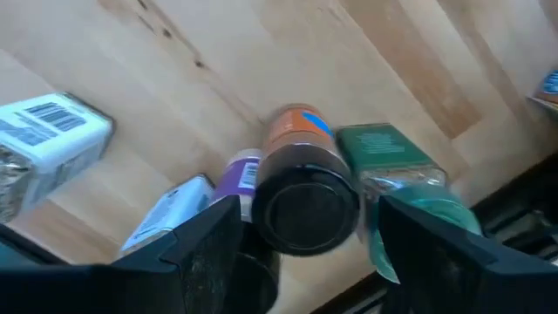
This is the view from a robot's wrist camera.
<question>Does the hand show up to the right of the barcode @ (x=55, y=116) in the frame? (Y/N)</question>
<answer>Y.</answer>
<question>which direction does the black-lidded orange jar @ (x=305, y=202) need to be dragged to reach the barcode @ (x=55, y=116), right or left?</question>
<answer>Left.</answer>
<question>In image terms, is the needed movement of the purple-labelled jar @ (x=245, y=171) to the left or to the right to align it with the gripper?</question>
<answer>Right.</answer>
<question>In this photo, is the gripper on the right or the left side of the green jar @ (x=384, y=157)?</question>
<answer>Left.</answer>
